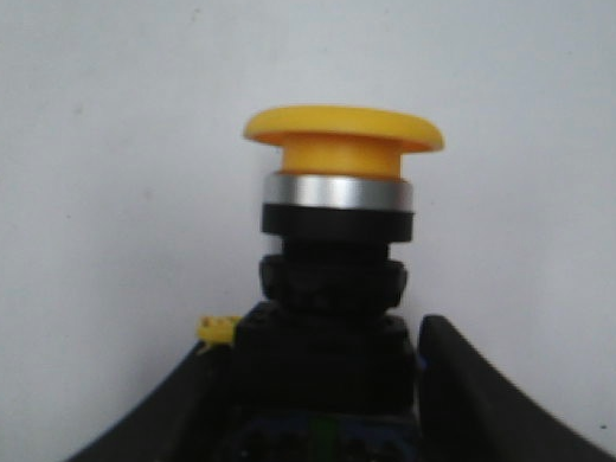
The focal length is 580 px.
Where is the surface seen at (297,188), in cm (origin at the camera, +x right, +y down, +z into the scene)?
(-0.2, -0.7, 10.1)

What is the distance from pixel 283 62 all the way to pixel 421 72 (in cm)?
3.6

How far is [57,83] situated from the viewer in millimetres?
147

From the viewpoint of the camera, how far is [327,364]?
95 mm

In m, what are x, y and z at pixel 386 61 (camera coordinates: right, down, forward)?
(0.021, -0.045, 0.152)

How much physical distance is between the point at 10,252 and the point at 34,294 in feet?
0.039

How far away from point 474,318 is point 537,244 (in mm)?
26

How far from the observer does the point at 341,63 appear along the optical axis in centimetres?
15.1

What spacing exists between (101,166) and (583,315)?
133 millimetres

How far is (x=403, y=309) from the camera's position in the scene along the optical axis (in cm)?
15.6

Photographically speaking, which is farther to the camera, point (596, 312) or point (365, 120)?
point (596, 312)

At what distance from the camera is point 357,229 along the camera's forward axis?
3.90 inches

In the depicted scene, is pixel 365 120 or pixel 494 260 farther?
pixel 494 260

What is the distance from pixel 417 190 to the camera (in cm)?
15.4

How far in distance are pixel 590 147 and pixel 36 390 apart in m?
0.157

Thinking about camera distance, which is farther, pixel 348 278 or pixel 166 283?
pixel 166 283

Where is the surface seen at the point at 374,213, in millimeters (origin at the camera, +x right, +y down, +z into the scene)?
(12, -3, 100)

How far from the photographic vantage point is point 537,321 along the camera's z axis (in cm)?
15.8

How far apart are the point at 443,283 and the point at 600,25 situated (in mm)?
82

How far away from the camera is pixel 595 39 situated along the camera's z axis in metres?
0.155

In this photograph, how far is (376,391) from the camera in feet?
0.314
